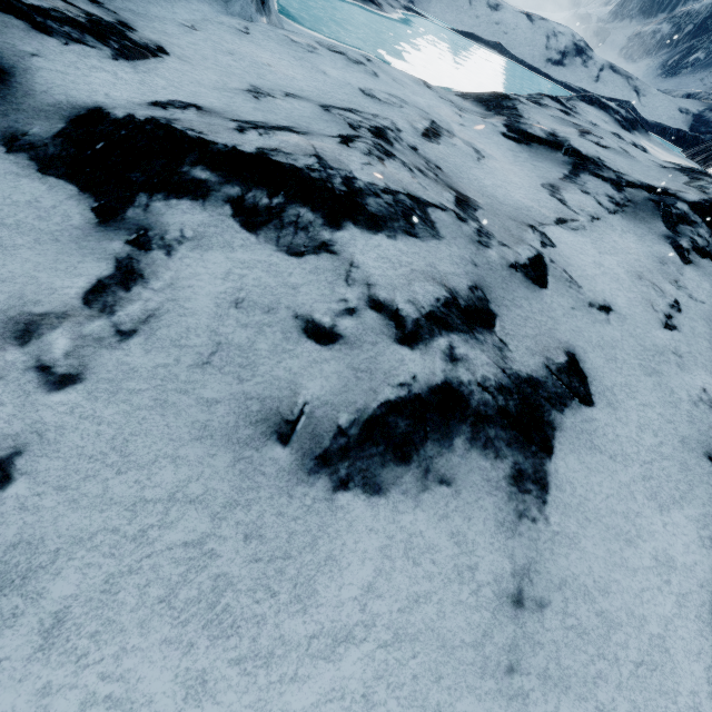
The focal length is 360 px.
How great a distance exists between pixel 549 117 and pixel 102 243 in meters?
11.2

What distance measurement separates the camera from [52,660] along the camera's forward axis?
3.94ft

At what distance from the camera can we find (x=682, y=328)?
4.57 metres

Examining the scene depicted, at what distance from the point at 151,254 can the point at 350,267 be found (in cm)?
133

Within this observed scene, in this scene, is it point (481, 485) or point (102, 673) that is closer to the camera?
point (102, 673)

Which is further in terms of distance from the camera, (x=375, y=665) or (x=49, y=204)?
(x=49, y=204)

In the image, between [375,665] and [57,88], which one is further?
[57,88]

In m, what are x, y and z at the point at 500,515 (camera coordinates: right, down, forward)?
(0.86, 0.96, 2.13)

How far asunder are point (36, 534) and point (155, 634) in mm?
592

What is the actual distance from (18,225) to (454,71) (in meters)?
19.5

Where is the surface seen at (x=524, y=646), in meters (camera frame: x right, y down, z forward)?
(0.84, 1.45, 1.78)

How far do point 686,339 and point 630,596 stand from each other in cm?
372

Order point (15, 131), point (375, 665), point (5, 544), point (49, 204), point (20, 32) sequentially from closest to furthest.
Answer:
1. point (5, 544)
2. point (375, 665)
3. point (49, 204)
4. point (15, 131)
5. point (20, 32)

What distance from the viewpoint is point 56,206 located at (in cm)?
235

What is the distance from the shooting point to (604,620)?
201cm

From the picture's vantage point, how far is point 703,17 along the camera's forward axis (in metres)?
43.2

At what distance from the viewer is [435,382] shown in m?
2.41

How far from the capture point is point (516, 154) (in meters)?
7.39

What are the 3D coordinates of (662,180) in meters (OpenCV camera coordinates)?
(6.73, -3.85, 7.82)

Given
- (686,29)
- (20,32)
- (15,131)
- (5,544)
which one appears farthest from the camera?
(686,29)

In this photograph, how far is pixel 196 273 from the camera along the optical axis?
2.27 m

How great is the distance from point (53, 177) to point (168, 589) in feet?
9.06

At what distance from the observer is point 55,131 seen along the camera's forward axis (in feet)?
8.81
